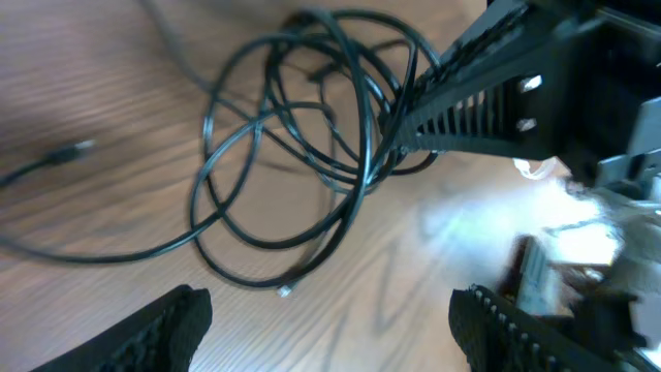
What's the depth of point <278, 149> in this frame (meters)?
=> Roughly 0.347m.
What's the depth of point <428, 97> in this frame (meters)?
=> Roughly 0.146m.
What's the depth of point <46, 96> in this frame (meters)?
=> Roughly 0.239m.
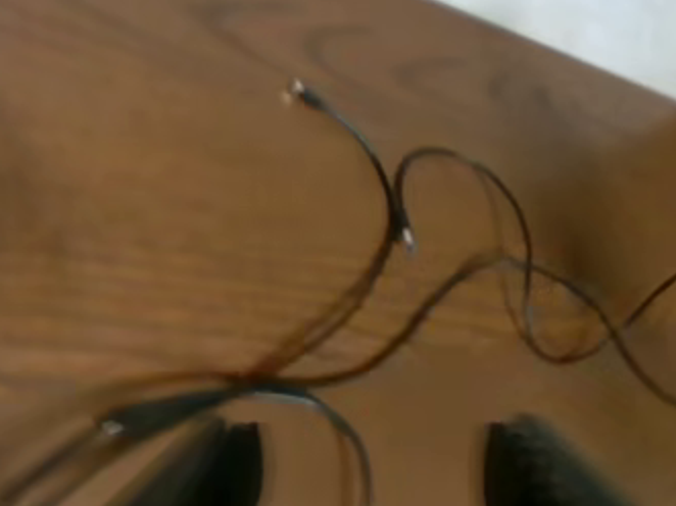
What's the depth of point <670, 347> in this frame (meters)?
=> Roughly 0.737m.
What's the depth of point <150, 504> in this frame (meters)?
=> Roughly 0.070m.
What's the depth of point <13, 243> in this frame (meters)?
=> Roughly 0.340m.
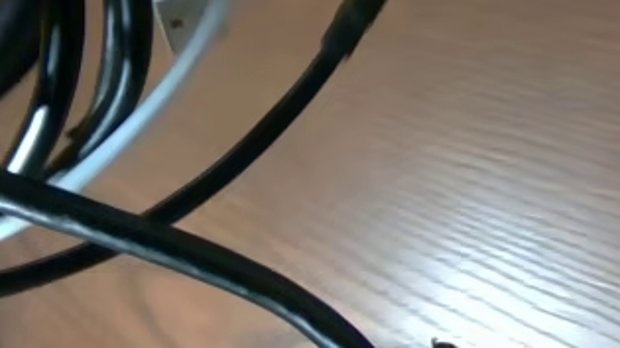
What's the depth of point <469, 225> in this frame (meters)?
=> Roughly 0.244m.
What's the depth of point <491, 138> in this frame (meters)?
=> Roughly 0.236m.
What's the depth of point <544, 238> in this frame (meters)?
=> Roughly 0.228m.
